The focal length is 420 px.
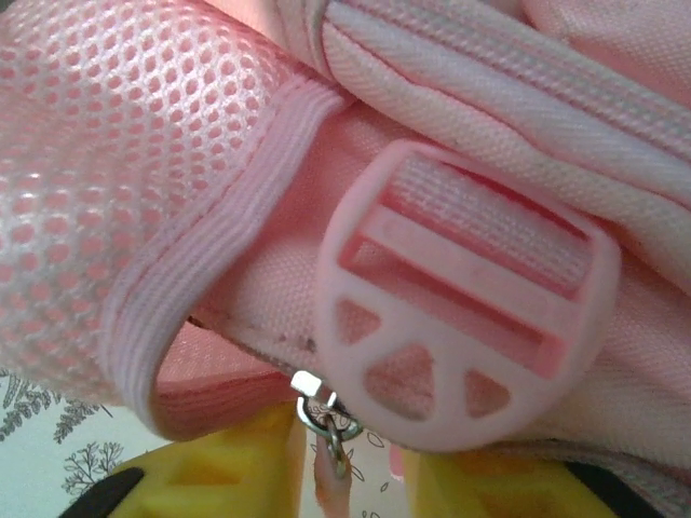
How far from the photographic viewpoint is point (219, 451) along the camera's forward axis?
71 mm

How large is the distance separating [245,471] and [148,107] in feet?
0.189

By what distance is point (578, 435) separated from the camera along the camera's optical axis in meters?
0.059

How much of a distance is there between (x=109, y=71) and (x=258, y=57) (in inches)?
0.91

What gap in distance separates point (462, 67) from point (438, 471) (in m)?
0.057

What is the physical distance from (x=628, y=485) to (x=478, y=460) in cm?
2.2

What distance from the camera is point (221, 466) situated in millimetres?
71

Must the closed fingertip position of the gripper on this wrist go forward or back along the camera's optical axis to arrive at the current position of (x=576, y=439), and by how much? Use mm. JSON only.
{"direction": "back", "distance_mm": 33}

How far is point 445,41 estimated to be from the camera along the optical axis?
0.181ft

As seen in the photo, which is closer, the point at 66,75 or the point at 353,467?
the point at 66,75

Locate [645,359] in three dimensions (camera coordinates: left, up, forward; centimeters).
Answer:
(-4.0, -1.4, 5.7)

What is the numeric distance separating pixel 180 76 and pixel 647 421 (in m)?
0.085

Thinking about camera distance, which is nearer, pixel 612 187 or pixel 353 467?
pixel 612 187

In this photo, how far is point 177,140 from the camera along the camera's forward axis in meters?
0.062

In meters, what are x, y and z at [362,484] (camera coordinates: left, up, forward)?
(-0.004, -0.070, 0.130)

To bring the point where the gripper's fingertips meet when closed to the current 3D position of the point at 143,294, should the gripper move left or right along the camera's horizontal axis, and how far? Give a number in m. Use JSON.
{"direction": "left", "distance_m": 0.027}

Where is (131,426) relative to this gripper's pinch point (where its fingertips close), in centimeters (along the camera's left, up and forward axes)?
(7.4, -2.0, 4.6)

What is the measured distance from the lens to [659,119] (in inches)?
2.05

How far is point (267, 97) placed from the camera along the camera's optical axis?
6.4cm

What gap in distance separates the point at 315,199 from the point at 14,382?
0.151 m

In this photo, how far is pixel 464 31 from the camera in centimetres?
5.5

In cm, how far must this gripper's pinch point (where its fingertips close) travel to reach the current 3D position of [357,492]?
5.1

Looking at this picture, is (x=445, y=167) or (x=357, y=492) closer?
(x=445, y=167)

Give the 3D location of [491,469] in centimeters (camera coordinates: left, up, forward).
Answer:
(-2.1, -3.1, 6.2)

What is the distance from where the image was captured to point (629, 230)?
55mm
